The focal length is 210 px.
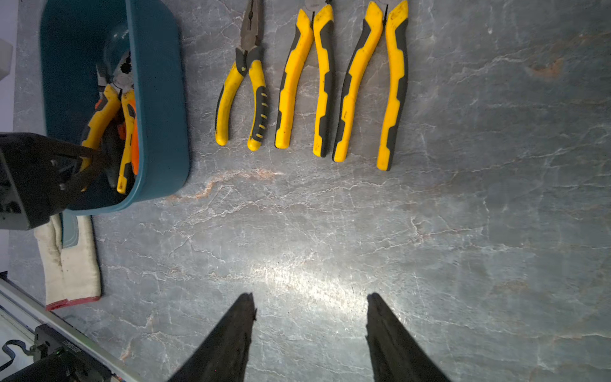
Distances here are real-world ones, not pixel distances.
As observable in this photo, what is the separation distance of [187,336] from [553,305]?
36.1 centimetres

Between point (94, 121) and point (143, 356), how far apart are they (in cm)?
30.0

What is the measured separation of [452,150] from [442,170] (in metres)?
0.016

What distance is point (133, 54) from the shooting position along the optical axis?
0.650 ft

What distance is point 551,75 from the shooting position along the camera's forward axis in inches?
5.91

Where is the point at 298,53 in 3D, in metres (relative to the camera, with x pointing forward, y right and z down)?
(0.198, -0.008, -0.114)

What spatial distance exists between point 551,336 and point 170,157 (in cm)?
35.3

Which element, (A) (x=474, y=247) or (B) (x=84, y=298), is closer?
(A) (x=474, y=247)

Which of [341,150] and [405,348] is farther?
[341,150]

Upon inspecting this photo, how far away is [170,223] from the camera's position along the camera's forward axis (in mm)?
278

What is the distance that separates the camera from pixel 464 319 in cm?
17.0

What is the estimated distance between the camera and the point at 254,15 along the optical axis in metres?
0.219

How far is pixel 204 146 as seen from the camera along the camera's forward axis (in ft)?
0.842

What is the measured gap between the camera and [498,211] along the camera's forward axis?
0.531 feet

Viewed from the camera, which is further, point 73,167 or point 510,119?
point 73,167

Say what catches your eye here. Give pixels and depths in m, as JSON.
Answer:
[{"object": "pale work glove", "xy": [70, 265], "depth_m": 0.341}, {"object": "storage box", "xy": [161, 99], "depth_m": 0.226}]

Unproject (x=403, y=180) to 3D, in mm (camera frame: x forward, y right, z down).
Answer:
(184, 83, -4)

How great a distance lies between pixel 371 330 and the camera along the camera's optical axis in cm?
9.0
